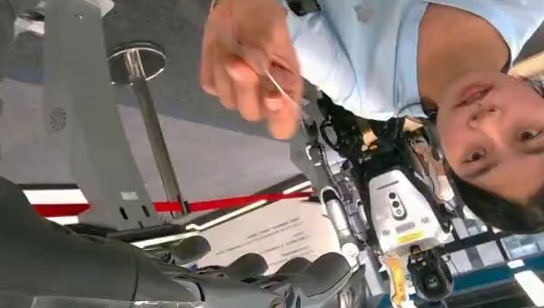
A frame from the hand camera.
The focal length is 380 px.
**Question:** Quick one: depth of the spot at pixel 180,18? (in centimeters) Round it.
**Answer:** ~188 centimeters.

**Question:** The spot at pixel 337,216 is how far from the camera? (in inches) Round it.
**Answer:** ~75 inches.

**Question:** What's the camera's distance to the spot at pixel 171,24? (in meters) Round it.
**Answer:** ~1.90 meters.

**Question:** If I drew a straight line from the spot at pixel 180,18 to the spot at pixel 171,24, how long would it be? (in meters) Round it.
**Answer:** ~0.06 meters.

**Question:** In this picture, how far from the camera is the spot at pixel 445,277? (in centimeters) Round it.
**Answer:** ~173 centimeters.

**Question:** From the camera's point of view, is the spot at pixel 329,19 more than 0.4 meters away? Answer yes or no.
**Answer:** Yes.

